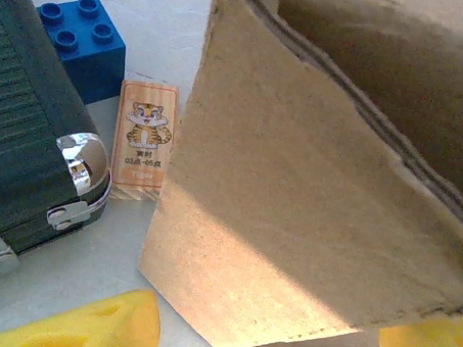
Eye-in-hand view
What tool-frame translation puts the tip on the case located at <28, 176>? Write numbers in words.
Left: seven centimetres, up: two centimetres, forward: four centimetres.
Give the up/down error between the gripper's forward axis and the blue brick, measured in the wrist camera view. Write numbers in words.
Up: four centimetres.
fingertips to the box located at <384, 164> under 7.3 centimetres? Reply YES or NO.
YES.
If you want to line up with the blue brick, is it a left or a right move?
Left.
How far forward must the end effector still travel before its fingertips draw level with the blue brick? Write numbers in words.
Twelve centimetres.
